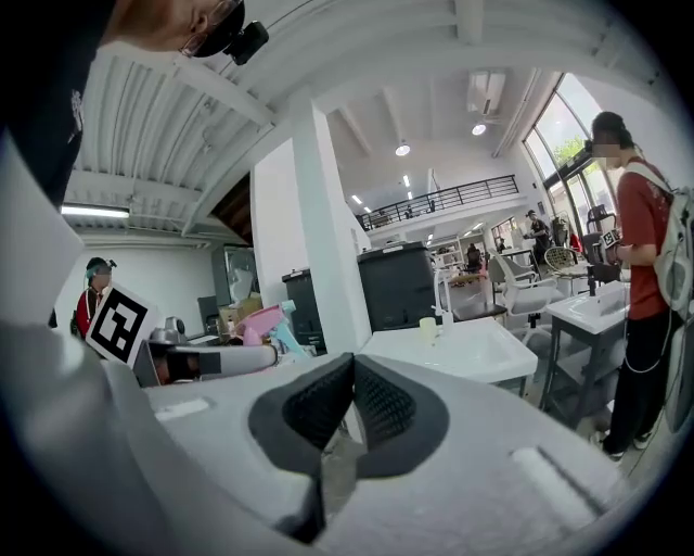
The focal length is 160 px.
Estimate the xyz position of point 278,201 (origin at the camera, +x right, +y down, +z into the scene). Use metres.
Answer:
(-0.847, -0.871, 1.759)

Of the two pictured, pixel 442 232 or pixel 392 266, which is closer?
pixel 392 266

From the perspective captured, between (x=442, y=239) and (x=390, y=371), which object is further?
(x=442, y=239)

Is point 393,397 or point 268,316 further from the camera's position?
point 268,316

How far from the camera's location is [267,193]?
1641mm

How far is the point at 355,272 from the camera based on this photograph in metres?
1.018

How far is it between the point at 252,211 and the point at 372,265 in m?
1.416

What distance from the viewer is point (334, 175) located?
103.0cm

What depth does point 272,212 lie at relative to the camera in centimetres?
168.2

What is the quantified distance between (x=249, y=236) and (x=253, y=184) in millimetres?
1309

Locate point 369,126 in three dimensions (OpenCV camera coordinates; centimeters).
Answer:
(58.4, -442.1, 388.1)

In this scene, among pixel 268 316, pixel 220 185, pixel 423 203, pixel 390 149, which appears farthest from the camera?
pixel 423 203

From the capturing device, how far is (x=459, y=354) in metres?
0.556

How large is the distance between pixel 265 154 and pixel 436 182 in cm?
591.1

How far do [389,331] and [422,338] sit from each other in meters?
0.235

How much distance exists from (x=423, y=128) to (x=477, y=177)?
102.02 inches

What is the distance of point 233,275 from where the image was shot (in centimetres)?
199.8

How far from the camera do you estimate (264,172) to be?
1.629 metres

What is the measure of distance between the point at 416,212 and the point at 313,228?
593.7cm

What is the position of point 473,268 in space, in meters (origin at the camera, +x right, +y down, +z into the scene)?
(4.063, -0.201, 4.638)

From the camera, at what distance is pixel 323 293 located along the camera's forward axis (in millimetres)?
923

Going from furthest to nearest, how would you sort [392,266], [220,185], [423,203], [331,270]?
1. [423,203]
2. [220,185]
3. [392,266]
4. [331,270]

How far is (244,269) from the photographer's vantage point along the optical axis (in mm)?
2143
